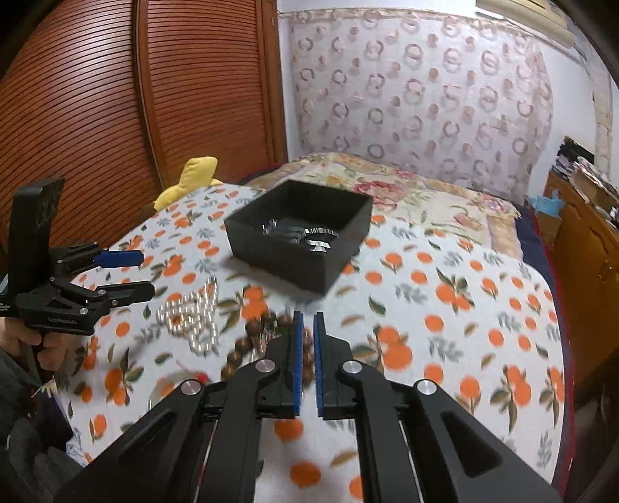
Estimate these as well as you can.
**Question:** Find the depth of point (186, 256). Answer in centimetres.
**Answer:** Maybe 30.0 centimetres.

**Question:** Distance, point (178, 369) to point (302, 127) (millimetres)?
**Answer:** approx 2389 millimetres

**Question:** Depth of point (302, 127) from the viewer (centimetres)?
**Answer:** Roughly 209.9 centimetres from the viewpoint.

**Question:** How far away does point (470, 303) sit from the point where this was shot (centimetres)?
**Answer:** About 21.2 centimetres from the camera.

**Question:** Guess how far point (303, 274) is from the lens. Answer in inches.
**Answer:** Somewhere near 9.1 inches.

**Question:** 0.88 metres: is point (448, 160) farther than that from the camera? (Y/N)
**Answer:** Y.

